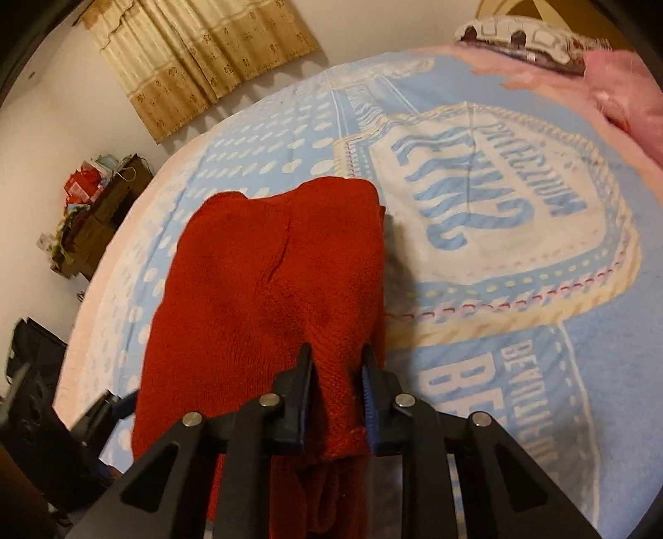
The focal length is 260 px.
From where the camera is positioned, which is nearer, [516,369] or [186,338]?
[516,369]

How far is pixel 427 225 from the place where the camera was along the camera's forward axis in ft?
0.609

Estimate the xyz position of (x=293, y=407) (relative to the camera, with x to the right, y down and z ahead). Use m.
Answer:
(-0.013, 0.039, 0.075)

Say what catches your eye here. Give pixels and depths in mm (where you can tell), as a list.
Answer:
- red garment (269, 282): 144 mm
- printed logo panel (497, 207): 168 mm
- cluttered dark cabinet (99, 207)

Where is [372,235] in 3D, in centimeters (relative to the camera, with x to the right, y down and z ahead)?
(2.2, -2.8, 13.8)

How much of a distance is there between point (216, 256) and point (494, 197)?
23.4 centimetres

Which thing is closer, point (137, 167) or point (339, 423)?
point (339, 423)

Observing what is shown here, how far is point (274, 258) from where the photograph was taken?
0.156m

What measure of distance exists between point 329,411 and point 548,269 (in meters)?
0.162

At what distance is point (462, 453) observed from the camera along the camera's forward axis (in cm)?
6.0

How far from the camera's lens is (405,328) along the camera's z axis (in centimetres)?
15.2

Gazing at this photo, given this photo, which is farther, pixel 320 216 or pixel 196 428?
pixel 320 216

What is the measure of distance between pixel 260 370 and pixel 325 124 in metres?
0.396

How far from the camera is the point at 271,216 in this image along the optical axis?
0.186m

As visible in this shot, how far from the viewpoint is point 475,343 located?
0.420 feet

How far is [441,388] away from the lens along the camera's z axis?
12.3 cm

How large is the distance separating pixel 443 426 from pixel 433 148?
0.865ft

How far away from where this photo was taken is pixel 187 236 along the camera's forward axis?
0.734 feet
